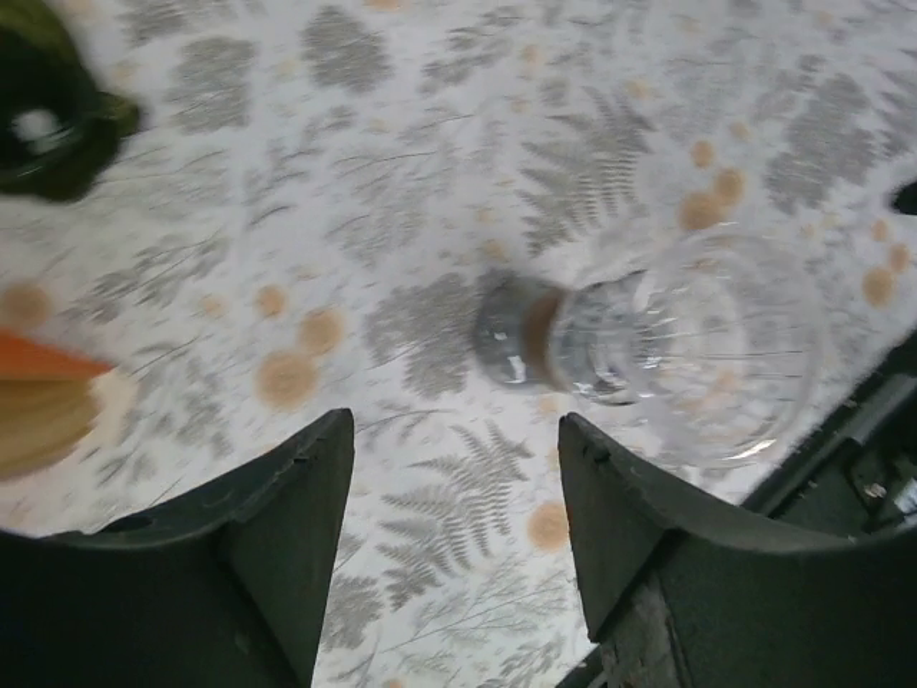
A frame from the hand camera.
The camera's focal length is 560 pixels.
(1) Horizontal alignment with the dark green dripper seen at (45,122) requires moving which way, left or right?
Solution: Left for the dark green dripper seen at (45,122).
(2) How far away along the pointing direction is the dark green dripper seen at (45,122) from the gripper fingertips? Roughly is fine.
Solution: I'd say 0.24 m.
